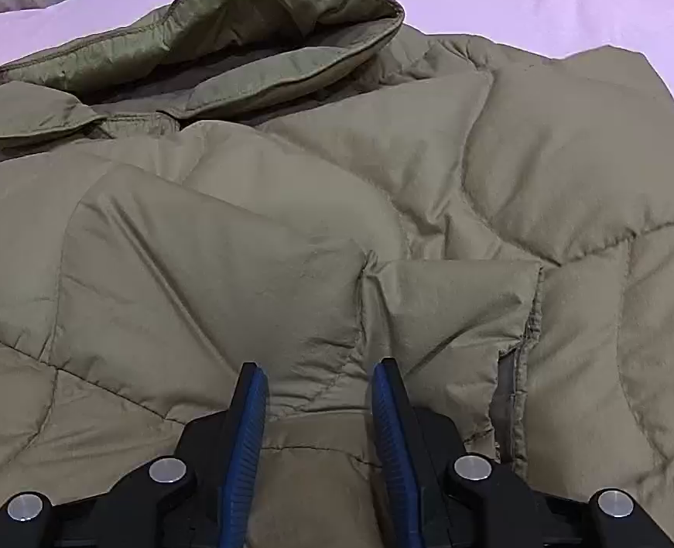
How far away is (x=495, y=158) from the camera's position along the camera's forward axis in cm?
14.0

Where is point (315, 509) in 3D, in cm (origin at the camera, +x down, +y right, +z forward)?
(5.1, -0.4, 9.5)

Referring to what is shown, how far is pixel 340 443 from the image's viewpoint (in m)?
0.107

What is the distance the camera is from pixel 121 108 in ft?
0.717

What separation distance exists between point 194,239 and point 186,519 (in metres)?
0.075

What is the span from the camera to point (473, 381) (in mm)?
103

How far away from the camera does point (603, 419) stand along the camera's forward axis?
9.2 cm

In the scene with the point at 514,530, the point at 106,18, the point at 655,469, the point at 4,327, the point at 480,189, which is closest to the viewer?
the point at 514,530

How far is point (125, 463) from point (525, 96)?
6.48 inches

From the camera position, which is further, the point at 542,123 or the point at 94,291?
the point at 542,123

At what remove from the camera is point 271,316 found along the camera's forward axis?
118 mm

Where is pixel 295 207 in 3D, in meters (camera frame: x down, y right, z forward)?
(-0.019, -0.012, 0.137)

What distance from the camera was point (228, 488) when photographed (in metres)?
0.073

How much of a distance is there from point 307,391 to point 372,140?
0.084 m

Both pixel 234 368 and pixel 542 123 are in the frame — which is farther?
pixel 542 123

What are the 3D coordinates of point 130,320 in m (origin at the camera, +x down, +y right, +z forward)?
(0.012, -0.053, 0.115)

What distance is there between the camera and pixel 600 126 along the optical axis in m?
0.135

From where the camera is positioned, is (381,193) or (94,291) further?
(381,193)

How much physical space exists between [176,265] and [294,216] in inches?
1.42

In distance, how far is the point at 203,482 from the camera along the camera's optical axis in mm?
74

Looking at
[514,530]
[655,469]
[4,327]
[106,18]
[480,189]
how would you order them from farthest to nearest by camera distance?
1. [106,18]
2. [480,189]
3. [4,327]
4. [655,469]
5. [514,530]

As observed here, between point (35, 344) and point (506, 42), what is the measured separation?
0.301 metres

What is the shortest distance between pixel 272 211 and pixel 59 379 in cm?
7.6
